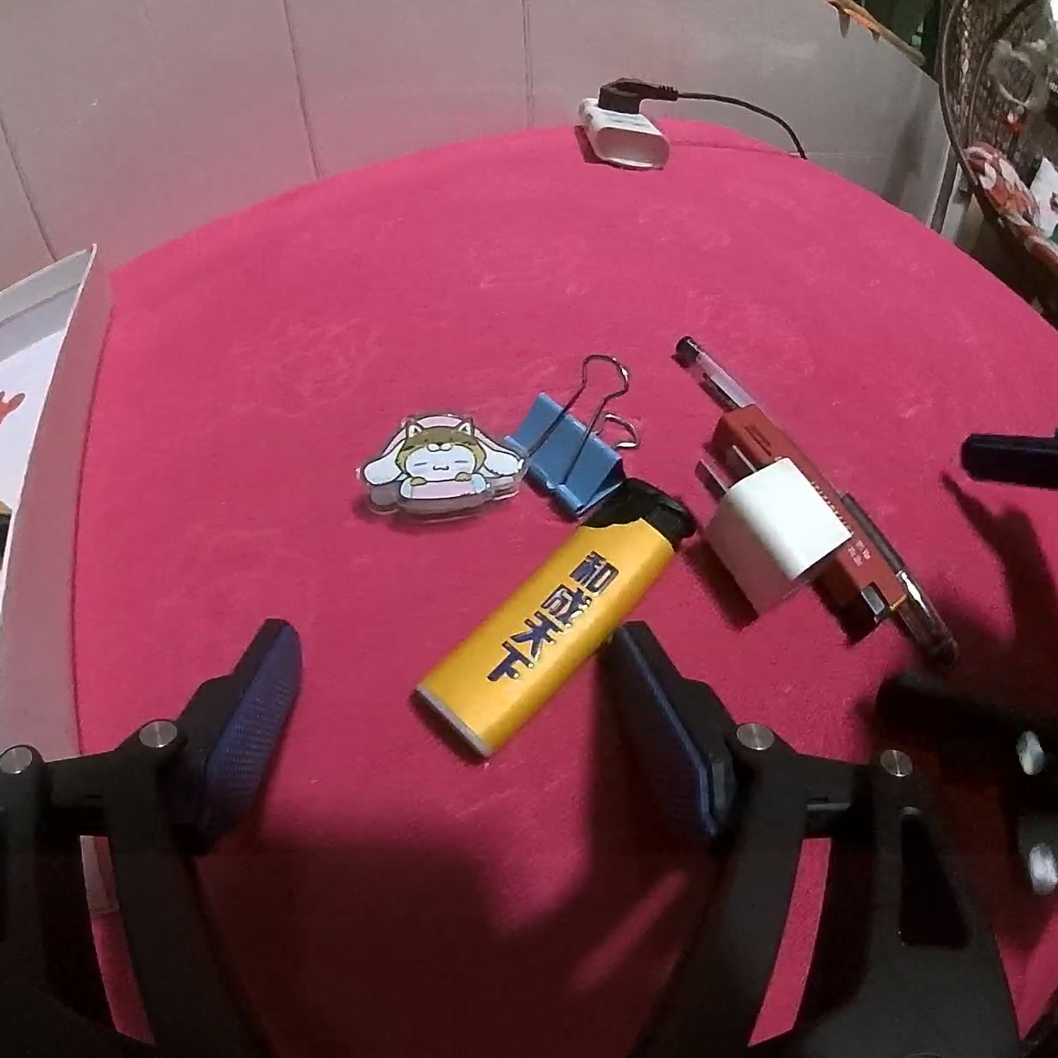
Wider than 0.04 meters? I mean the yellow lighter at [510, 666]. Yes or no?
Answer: No
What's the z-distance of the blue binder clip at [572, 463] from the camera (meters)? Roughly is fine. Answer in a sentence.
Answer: The depth is 0.14 meters.
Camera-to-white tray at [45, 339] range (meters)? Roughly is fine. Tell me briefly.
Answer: Looks like 0.23 meters.
